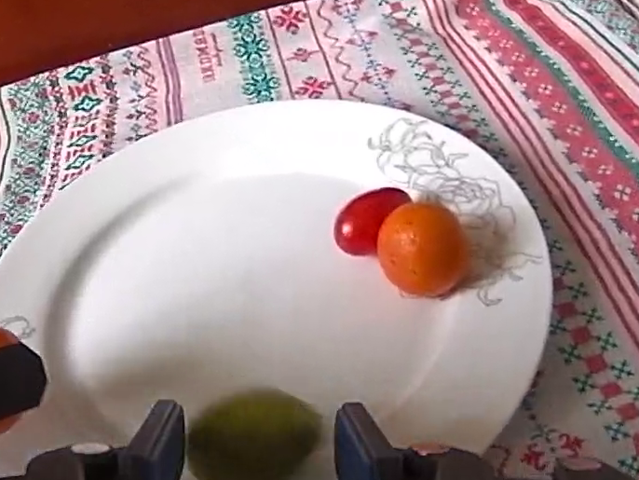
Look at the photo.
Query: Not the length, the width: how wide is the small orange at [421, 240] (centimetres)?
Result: 2.9 centimetres
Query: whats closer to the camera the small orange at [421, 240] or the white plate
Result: The small orange
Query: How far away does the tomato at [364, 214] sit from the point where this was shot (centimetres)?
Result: 23.2 centimetres
